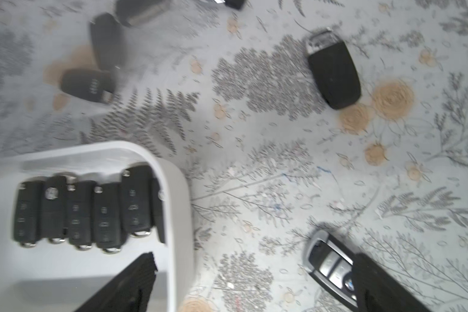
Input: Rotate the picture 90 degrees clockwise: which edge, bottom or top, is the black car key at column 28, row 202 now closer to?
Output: top
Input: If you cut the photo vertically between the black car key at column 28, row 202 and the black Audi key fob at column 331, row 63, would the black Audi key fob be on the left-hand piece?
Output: no
